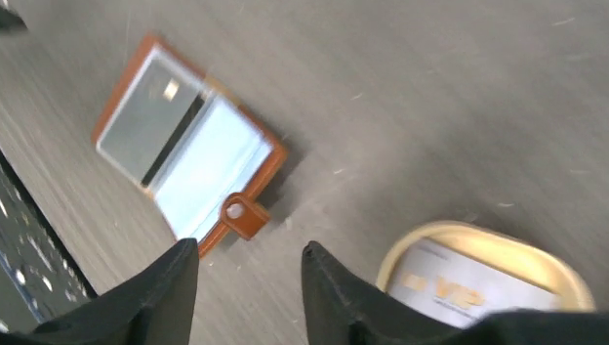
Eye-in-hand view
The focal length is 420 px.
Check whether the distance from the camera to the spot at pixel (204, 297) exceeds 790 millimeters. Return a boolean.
false
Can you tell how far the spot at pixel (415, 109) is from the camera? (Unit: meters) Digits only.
0.281
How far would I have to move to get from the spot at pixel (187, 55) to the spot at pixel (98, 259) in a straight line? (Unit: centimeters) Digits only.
18.8
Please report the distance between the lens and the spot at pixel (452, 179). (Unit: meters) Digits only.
0.276
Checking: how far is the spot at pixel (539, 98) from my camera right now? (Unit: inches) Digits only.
10.4
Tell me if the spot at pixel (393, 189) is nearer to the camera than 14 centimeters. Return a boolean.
false
